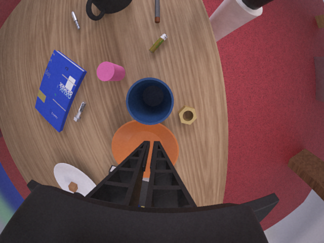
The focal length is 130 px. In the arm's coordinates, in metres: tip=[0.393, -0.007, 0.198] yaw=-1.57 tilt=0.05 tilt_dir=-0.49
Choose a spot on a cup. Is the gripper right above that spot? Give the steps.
Cup: at (149, 101)
Spot straight below the gripper: (156, 111)
Error right in the picture ≈ -0.015 m
Error up in the picture ≈ 0.012 m
Picture right, in the arm's axes = (cos(yaw), sin(yaw)) = (cos(-1.57), sin(-1.57)) = (0.001, -1.000)
Picture up, in the arm's axes = (-sin(yaw), cos(yaw)) = (1.000, 0.001)
Move = error right · picture right + error up · picture up = -0.015 · (0.001, -1.000) + 0.012 · (1.000, 0.001) = (0.012, 0.015) m
New position = tip + move = (0.393, -0.007) + (0.012, 0.015) = (0.405, 0.008) m
Length of the move = √(0.012² + 0.015²) = 0.019 m
Lined up (within 0.02 m)? 0.019 < 0.02, so yes
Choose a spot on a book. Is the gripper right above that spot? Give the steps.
Book: at (58, 89)
Spot straight below the gripper: (156, 111)
Error right in the picture ≈ -0.229 m
Error up in the picture ≈ 0.051 m
Picture right, in the arm's axes = (cos(yaw), sin(yaw)) = (cos(-1.57), sin(-1.57)) = (0.001, -1.000)
Picture up, in the arm's axes = (-sin(yaw), cos(yaw)) = (1.000, 0.001)
Move = error right · picture right + error up · picture up = -0.229 · (0.001, -1.000) + 0.051 · (1.000, 0.001) = (0.051, 0.229) m
New position = tip + move = (0.393, -0.007) + (0.051, 0.229) = (0.444, 0.222) m
Length of the move = √(0.051² + 0.229²) = 0.235 m
Lined up (within 0.02 m)? 0.235 ≥ 0.02, so no
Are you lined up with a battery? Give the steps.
Battery: at (158, 43)
Spot straight below the gripper: (156, 111)
Error right in the picture ≈ 0.001 m
Error up in the picture ≈ 0.125 m
Picture right, in the arm's axes = (cos(yaw), sin(yaw)) = (cos(-1.57), sin(-1.57)) = (0.001, -1.000)
Picture up, in the arm's axes = (-sin(yaw), cos(yaw)) = (1.000, 0.001)
Move = error right · picture right + error up · picture up = 0.001 · (0.001, -1.000) + 0.125 · (1.000, 0.001) = (0.125, -0.001) m
New position = tip + move = (0.393, -0.007) + (0.125, -0.001) = (0.518, -0.008) m
Length of the move = √(0.125² + (-0.001)²) = 0.125 m
Lined up (within 0.02 m)? 0.125 ≥ 0.02, so no
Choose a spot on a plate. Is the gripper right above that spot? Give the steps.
Plate: at (139, 134)
Spot straight below the gripper: (156, 111)
Error right in the picture ≈ -0.038 m
Error up in the picture ≈ -0.057 m
Picture right, in the arm's axes = (cos(yaw), sin(yaw)) = (cos(-1.57), sin(-1.57)) = (0.001, -1.000)
Picture up, in the arm's axes = (-sin(yaw), cos(yaw)) = (1.000, 0.001)
Move = error right · picture right + error up · picture up = -0.038 · (0.001, -1.000) + (-0.057) · (1.000, 0.001) = (-0.057, 0.038) m
New position = tip + move = (0.393, -0.007) + (-0.057, 0.038) = (0.336, 0.031) m
Length of the move = √((-0.057)² + 0.038²) = 0.069 m
Lined up (within 0.02 m)? 0.069 ≥ 0.02, so no
